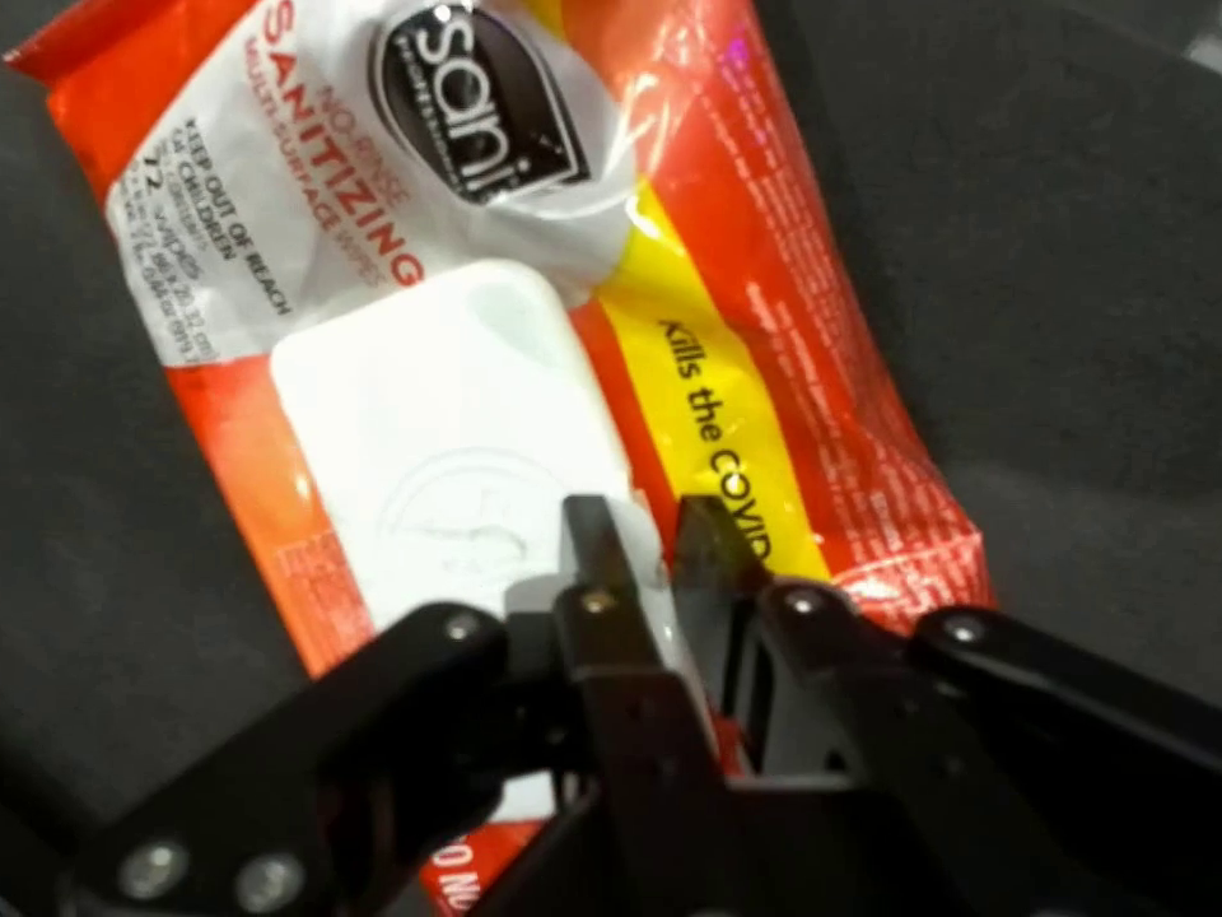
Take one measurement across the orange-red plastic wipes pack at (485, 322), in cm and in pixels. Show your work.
Real span ≈ 13.8 cm
Edges: (201, 446), (814, 181)
Span in the image = √((814 - 201)² + (446 - 181)²) = 668 px
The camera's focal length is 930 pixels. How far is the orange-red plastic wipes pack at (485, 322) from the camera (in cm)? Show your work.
Distance from the camera = focal length · real span / span in the image = 930 · 13.8 / 668 = 19.2 cm
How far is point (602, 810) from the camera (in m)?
0.084
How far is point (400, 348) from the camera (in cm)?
19.0
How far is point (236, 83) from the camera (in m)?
0.180
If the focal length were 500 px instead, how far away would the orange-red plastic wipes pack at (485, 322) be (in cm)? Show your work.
Distance from the camera = focal length · real span / span in the image = 500 · 13.8 / 668 = 10.3 cm
